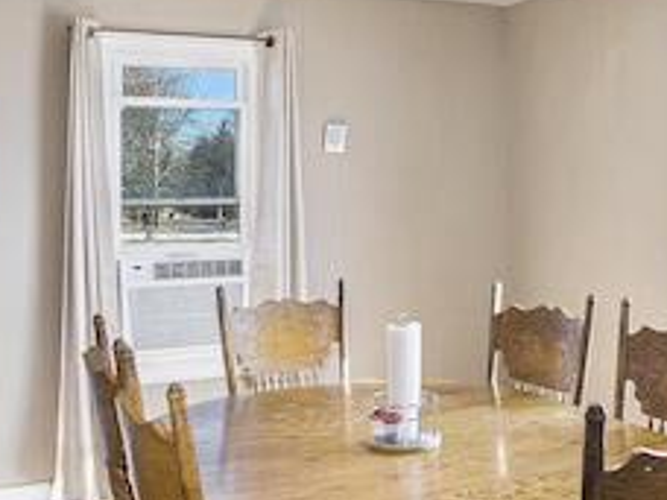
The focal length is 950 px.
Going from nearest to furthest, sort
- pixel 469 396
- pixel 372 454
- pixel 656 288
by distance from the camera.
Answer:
pixel 372 454 → pixel 469 396 → pixel 656 288

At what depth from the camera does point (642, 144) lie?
4.14 m

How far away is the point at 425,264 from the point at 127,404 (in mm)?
3448

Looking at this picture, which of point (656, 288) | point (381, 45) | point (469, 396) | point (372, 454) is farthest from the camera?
point (381, 45)

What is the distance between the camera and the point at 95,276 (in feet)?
14.2

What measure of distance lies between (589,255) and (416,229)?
0.97 metres

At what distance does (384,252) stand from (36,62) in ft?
6.30

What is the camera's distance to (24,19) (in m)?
4.32

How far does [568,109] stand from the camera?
15.3 feet

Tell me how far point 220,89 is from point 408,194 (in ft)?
3.69

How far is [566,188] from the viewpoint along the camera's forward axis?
4715 mm

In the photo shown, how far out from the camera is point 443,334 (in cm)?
517

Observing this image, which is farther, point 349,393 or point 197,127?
point 197,127

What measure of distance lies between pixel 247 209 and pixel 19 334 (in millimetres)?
1177

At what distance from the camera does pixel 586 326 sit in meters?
2.94

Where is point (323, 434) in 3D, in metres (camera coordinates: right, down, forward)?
(-0.02, 0.48, 2.52)

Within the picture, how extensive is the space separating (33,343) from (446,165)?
2.25 meters

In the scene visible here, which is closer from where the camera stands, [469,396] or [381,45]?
[469,396]

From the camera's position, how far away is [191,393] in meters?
4.76

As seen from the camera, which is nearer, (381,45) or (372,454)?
(372,454)

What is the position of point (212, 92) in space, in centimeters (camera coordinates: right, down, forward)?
(-58, -77, 465)

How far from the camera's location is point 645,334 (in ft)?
8.94

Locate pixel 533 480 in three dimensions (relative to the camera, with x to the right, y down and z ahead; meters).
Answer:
(0.44, 0.50, 2.06)
